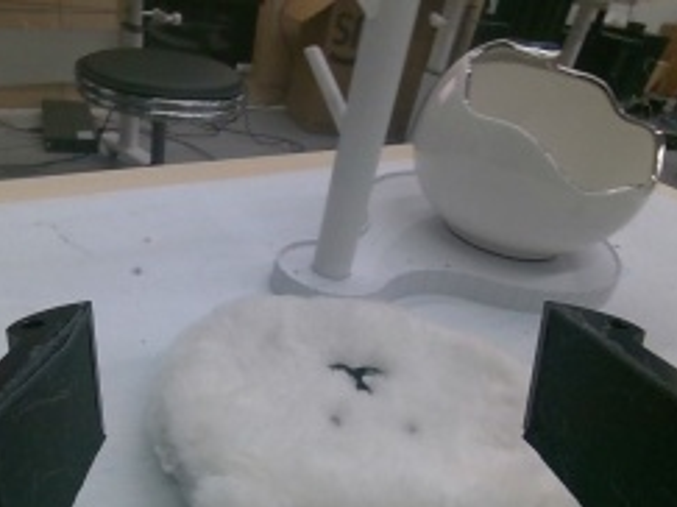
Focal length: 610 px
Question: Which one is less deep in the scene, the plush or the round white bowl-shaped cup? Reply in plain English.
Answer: Of the plush and the round white bowl-shaped cup, nearest the camera position is the plush.

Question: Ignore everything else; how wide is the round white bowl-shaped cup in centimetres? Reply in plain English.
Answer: Side to side, the width of the round white bowl-shaped cup is about 12.3 centimetres.

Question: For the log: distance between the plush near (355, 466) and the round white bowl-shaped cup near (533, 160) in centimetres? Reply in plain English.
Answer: Measured point to point, the plush near (355, 466) and the round white bowl-shaped cup near (533, 160) are 20.4 centimetres apart.

